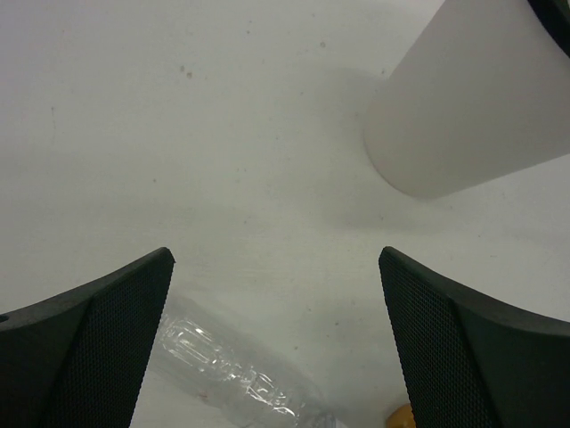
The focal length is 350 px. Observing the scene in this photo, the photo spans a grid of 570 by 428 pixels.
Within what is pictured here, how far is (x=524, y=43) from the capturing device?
214 millimetres

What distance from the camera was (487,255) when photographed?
1.424 ft

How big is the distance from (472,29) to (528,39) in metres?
0.046

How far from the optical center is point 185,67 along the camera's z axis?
1.282 feet

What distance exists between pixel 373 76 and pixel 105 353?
45.5 centimetres

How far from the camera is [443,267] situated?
413 mm

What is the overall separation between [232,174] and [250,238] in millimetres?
72

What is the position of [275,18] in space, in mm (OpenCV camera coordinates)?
(-19, -253, 439)

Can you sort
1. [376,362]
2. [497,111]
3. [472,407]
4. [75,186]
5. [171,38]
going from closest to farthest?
[472,407], [497,111], [75,186], [376,362], [171,38]

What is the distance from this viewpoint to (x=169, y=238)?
341mm

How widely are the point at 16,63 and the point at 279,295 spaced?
0.352 meters

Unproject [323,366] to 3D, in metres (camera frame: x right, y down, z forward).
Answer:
(0.033, 0.150, 0.348)

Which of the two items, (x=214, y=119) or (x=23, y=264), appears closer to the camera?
(x=23, y=264)

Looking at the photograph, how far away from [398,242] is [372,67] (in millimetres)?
236

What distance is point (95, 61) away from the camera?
36.6cm

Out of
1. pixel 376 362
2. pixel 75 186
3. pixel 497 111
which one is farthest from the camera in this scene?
pixel 376 362

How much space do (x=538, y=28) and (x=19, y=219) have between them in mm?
423

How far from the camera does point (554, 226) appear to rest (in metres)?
0.476

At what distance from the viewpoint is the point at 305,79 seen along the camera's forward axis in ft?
1.403

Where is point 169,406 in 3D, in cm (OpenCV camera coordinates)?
(-10.7, 16.8, 30.5)

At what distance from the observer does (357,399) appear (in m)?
0.349

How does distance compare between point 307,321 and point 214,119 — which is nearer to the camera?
point 307,321
